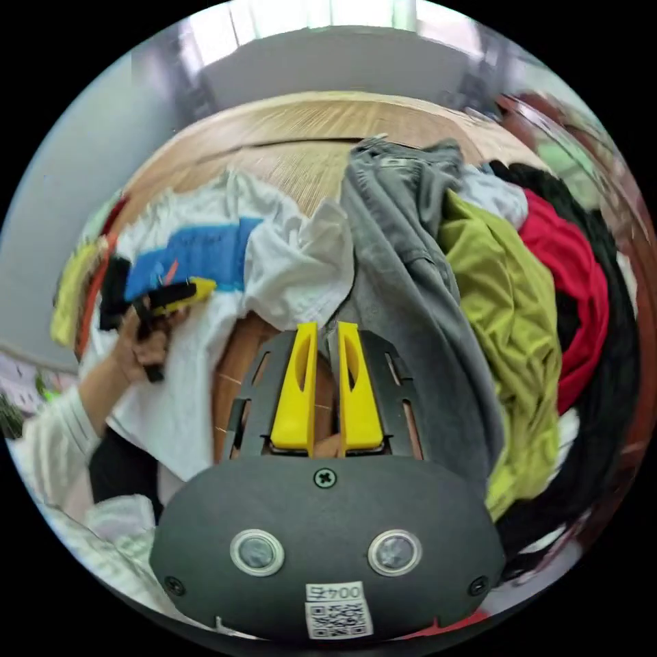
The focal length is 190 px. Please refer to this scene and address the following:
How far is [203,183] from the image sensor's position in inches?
14.22

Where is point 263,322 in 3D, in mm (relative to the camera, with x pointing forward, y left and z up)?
(260, 96, 16)

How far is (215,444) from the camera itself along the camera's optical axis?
22.3 cm

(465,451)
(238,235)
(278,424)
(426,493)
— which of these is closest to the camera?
(426,493)

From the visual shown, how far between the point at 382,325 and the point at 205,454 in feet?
0.994

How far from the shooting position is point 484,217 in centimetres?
16.6

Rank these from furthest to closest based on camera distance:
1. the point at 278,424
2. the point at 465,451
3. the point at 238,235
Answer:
the point at 238,235 > the point at 465,451 > the point at 278,424

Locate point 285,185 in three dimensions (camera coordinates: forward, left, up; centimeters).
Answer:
(32.6, 9.4, 31.0)

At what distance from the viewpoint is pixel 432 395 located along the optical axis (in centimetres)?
13.7

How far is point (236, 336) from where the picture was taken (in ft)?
0.848

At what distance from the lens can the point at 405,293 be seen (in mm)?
150

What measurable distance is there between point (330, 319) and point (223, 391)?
0.609 ft

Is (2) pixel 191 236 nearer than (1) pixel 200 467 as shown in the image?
No

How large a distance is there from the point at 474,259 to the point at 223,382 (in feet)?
1.147

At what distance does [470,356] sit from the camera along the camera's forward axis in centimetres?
11.9

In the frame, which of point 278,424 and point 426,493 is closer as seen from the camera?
point 426,493

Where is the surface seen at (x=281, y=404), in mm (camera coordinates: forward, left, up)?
(72, 19, -28)

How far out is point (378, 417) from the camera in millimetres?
67

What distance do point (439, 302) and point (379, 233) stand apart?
0.092 metres

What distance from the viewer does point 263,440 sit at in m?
0.059

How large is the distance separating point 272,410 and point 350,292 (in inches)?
6.48

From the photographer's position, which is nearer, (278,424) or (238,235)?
(278,424)

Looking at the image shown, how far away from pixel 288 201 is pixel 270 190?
0.199ft
